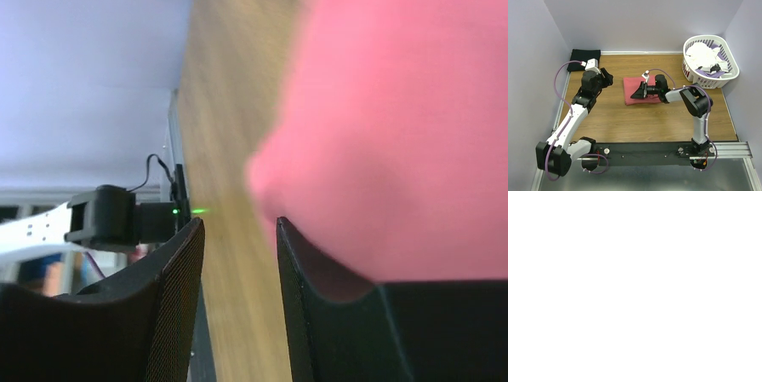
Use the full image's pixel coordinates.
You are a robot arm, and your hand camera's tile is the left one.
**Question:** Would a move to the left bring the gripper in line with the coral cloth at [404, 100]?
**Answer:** no

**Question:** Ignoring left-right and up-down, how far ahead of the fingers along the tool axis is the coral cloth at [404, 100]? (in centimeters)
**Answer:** 1.0 cm

